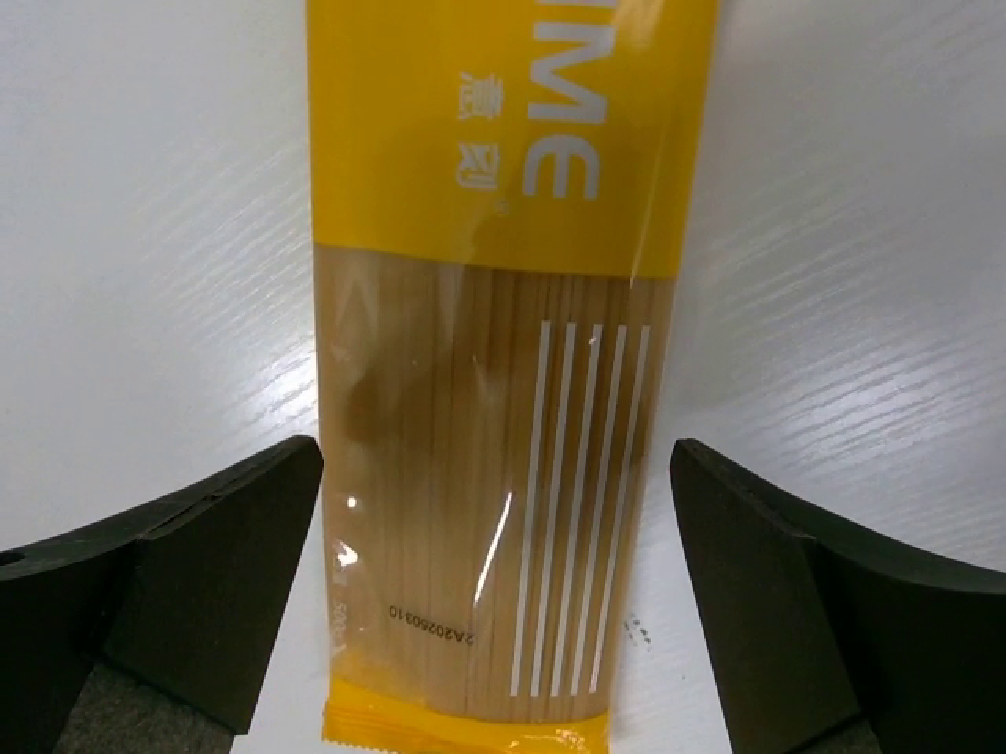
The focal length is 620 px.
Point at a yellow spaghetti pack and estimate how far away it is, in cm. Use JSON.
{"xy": [505, 148], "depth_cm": 12.7}
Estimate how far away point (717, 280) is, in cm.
14.9
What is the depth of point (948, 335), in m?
0.146
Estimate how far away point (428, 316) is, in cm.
14.4
